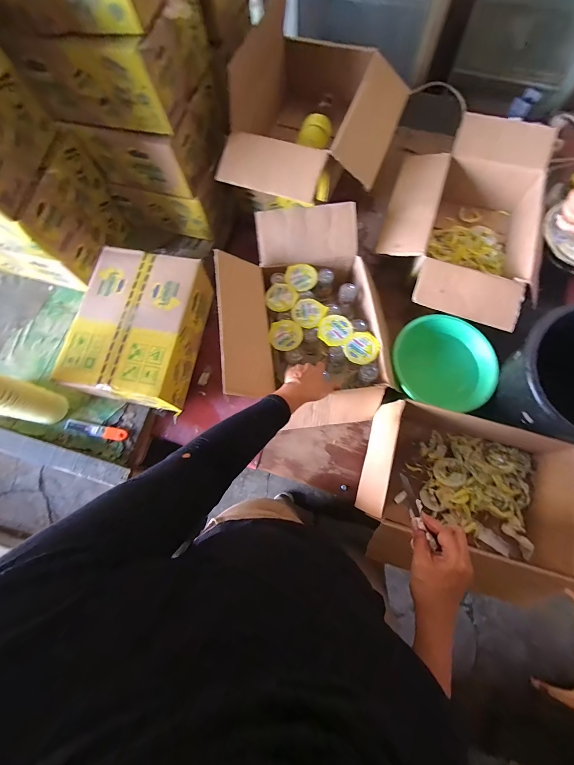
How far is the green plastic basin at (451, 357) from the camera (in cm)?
76.4
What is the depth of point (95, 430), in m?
0.718
